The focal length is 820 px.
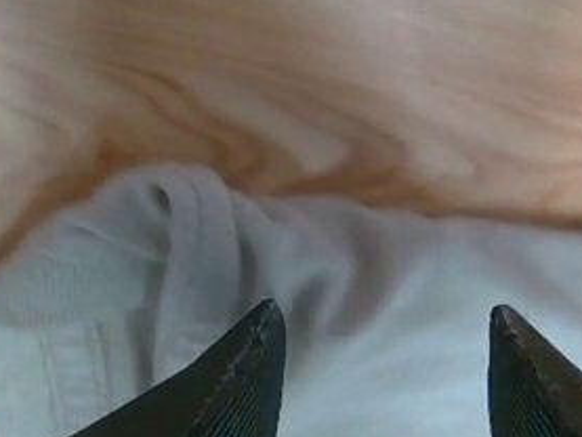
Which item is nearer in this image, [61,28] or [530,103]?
[61,28]

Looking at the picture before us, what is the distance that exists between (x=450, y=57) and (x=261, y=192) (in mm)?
45

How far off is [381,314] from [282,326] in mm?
32

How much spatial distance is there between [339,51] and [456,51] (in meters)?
0.023

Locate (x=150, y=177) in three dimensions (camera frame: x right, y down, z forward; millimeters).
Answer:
(-24, -7, 147)

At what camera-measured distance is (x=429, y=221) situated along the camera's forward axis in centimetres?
17.1

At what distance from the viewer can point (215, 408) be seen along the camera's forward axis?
98 millimetres

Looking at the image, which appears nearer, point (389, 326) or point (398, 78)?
point (398, 78)

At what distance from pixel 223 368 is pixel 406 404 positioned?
3.56 inches

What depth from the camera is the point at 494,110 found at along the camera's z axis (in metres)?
0.162

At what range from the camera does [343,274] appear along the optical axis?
0.541 feet

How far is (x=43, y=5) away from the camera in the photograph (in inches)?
5.26

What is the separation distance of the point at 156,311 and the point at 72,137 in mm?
35

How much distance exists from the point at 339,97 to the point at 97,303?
5.8cm

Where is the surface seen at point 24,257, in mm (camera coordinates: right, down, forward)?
(-47, 7, 154)

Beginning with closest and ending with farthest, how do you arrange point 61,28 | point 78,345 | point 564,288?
1. point 61,28
2. point 78,345
3. point 564,288

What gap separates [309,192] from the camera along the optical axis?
0.536 feet

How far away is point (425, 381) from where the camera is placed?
18.9 cm

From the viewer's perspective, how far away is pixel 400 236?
0.548 feet

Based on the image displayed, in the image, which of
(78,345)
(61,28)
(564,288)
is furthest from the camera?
(564,288)

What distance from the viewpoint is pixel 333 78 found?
0.151 meters

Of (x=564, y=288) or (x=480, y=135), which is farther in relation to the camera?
(x=564, y=288)

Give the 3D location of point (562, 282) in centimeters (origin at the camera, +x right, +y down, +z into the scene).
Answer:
(6.3, 1.5, 18.4)
